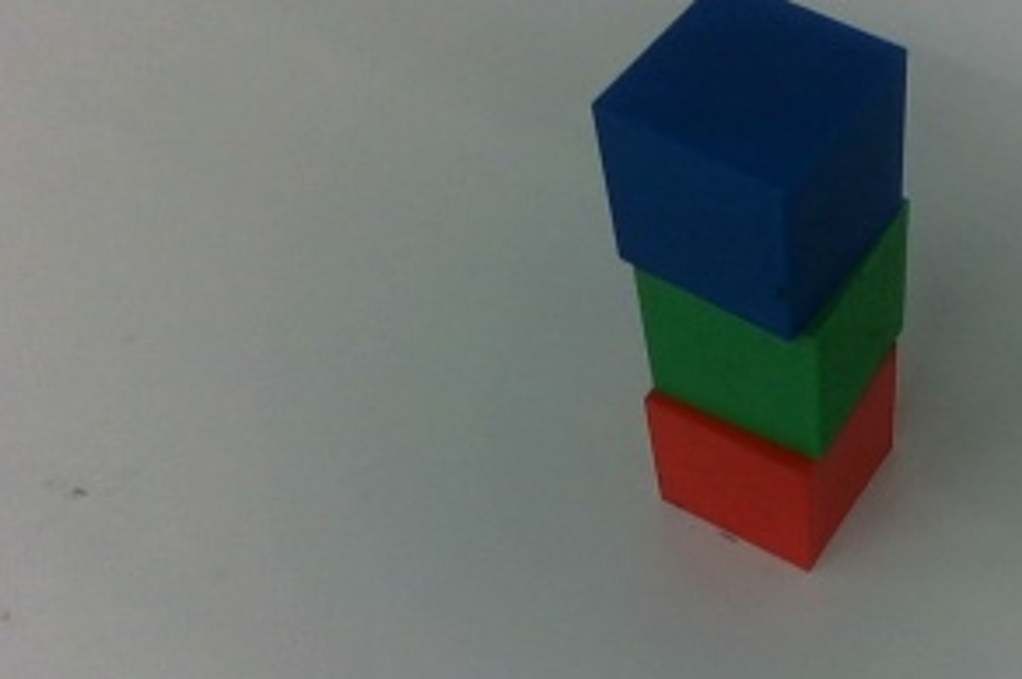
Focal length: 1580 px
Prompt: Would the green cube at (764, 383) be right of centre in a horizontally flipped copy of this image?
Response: no

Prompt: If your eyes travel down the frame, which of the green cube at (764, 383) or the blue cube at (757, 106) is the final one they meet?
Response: the green cube

